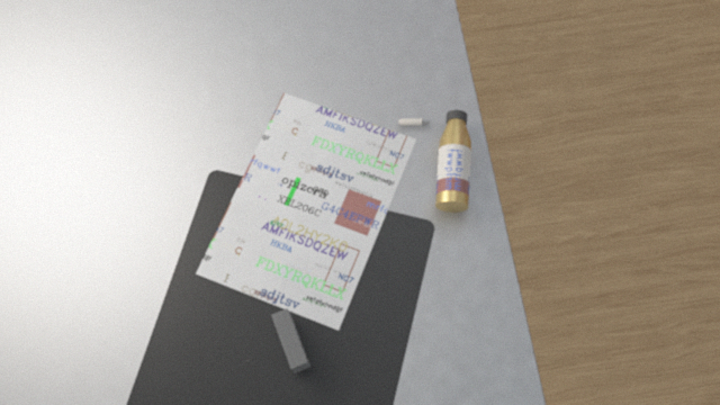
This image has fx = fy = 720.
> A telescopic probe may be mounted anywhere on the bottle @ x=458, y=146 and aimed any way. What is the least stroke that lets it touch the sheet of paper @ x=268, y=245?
3.8 cm
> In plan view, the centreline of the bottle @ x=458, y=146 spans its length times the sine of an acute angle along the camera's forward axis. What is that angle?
85 degrees
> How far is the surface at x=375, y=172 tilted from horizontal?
0 degrees
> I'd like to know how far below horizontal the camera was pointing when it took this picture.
70 degrees
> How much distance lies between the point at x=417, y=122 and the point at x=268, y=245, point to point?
27.8 cm
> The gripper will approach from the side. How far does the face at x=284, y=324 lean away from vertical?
90 degrees
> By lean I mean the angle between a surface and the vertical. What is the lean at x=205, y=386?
90 degrees
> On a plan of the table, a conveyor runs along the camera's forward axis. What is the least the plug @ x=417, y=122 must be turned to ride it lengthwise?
87 degrees
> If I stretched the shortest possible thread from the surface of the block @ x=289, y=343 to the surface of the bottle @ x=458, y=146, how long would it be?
24.3 cm
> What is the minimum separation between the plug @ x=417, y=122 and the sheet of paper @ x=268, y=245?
1.2 cm
